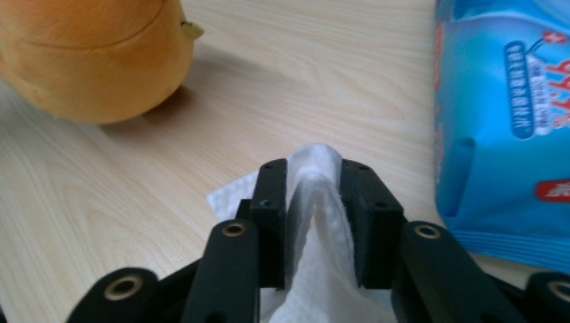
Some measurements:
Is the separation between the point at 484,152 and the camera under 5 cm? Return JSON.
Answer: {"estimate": false}
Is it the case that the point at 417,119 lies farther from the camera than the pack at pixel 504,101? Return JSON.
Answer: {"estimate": true}
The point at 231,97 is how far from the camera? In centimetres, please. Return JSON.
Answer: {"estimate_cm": 23.2}
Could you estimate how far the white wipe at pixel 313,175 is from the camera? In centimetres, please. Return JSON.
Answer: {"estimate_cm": 9.2}
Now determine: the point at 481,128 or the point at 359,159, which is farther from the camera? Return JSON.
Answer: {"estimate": "point at 359,159"}
